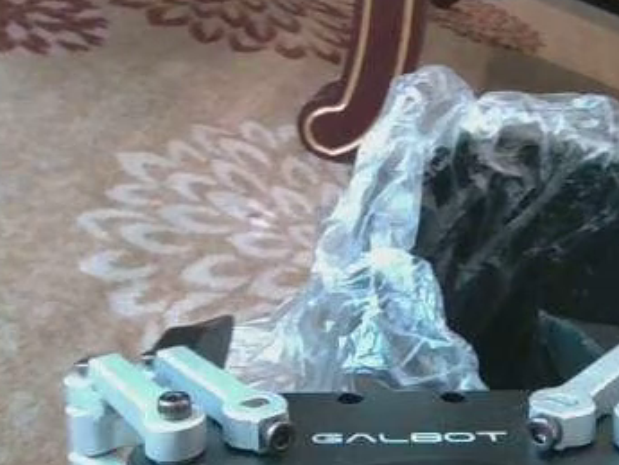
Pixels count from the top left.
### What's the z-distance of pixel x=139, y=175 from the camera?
around 0.64 metres

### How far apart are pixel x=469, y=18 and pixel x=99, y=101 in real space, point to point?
around 0.83 metres

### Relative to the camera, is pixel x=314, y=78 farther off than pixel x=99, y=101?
yes

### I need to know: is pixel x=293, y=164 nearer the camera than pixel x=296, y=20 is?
yes

